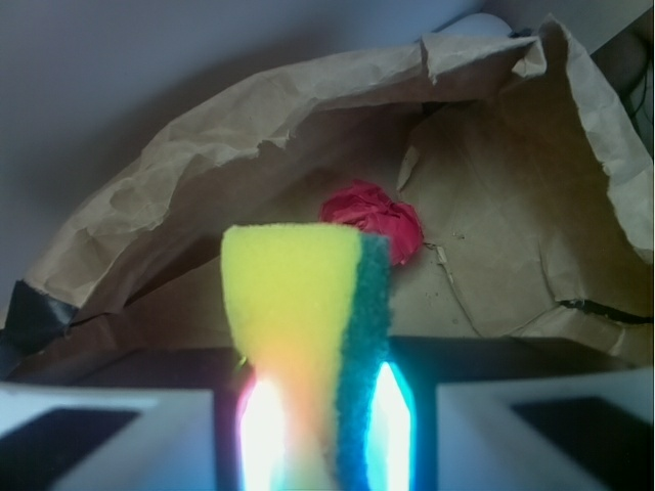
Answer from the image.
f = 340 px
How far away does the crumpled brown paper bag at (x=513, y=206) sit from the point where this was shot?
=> ~23.7 centimetres
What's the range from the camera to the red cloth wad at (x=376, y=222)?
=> ~19.0 centimetres
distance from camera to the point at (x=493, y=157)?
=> ~23.2 centimetres
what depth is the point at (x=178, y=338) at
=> ~22.8 centimetres
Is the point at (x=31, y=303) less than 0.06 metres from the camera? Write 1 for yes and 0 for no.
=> 0
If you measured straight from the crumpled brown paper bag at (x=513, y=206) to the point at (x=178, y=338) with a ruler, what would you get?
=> ~25.4 centimetres
